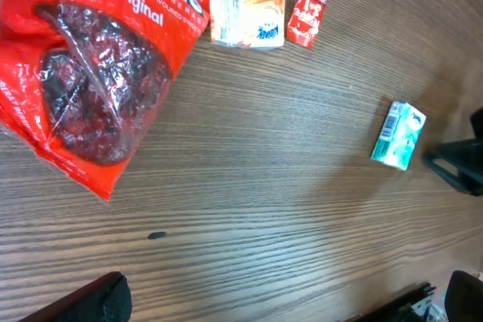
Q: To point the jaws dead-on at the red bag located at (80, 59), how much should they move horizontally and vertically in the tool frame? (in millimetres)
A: 90 mm left and 58 mm up.
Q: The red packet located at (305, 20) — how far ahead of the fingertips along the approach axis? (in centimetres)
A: 21.9 cm.
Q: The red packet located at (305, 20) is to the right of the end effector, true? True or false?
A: True.
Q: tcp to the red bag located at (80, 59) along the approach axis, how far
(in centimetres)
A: 7.4 cm.
